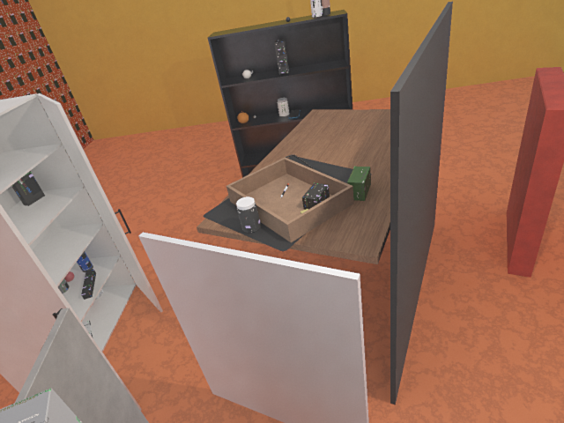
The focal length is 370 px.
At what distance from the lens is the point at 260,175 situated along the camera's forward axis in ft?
5.111

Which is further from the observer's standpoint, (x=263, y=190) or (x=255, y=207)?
(x=263, y=190)

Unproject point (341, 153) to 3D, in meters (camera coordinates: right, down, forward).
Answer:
(0.275, -0.267, 1.726)

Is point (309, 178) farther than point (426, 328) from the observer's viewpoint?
No

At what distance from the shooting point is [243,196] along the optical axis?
139.8cm

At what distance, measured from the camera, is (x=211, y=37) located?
7.640 feet

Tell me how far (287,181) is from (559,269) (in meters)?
1.521

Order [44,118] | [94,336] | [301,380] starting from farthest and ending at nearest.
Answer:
1. [94,336]
2. [44,118]
3. [301,380]

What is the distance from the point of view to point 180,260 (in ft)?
3.792

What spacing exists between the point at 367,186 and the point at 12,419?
4.189ft

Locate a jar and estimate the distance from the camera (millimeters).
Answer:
(248, 214), 1275 millimeters

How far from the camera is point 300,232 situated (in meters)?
1.251

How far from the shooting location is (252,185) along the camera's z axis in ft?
5.089

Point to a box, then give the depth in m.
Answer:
(360,181), 1.341 m

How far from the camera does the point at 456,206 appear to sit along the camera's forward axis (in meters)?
2.513

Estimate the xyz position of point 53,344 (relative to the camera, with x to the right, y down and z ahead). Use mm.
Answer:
(-377, 219, 616)

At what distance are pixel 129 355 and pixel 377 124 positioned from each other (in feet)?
5.750

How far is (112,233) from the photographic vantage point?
2.049 m

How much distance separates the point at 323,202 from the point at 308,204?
99mm
